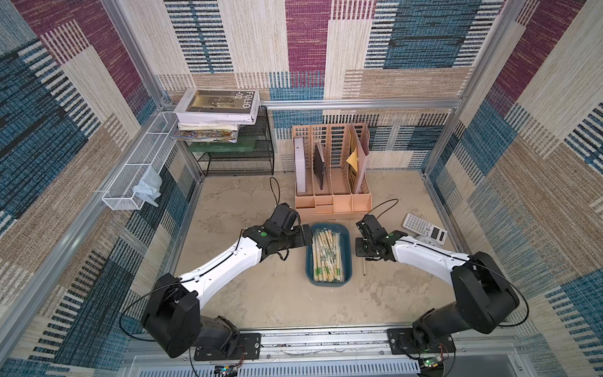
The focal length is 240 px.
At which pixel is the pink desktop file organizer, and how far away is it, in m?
(331, 172), 1.247 m
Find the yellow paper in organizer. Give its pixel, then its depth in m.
(352, 160), 0.908 m
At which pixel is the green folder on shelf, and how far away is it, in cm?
(243, 144), 102.5 cm
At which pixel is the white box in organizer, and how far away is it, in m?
(299, 155), 1.006 m
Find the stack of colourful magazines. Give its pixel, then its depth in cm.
(202, 133), 84.0 cm
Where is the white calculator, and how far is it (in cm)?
(417, 225), 101.7 cm
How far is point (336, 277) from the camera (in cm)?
85.5
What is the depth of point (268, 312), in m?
0.816
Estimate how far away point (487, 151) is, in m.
0.862
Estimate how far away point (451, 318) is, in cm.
54.5
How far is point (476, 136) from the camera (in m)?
0.914
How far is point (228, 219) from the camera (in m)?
1.066
